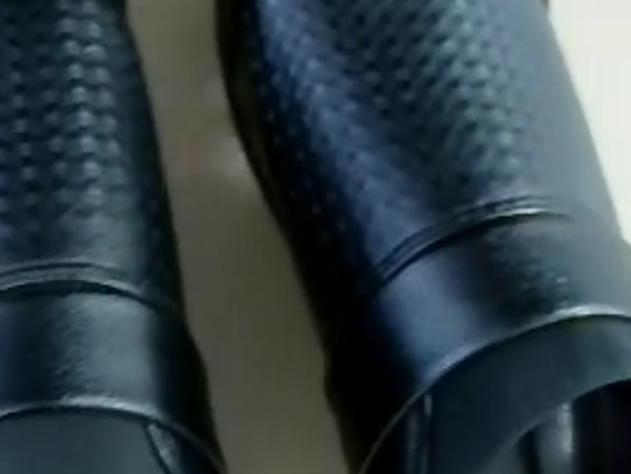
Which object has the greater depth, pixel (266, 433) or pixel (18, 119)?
pixel (266, 433)
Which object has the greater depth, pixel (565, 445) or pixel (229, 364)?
pixel (229, 364)
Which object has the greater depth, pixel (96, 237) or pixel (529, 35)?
pixel (529, 35)
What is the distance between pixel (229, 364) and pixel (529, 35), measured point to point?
11.3 centimetres
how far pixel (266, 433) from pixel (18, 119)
11.3 centimetres
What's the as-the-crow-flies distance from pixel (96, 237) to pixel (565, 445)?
10.1 centimetres
